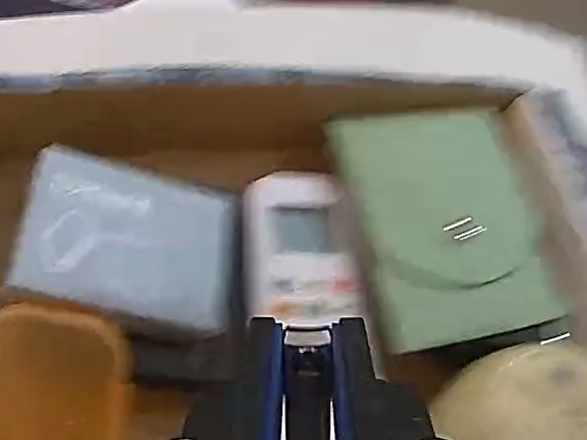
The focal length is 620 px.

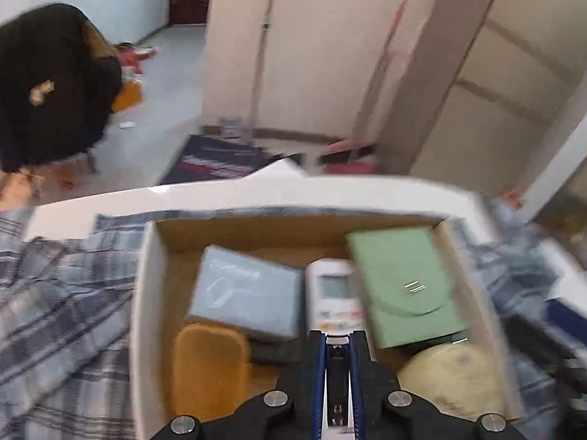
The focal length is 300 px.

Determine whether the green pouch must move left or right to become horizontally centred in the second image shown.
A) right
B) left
B)
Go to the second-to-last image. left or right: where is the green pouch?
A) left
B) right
B)
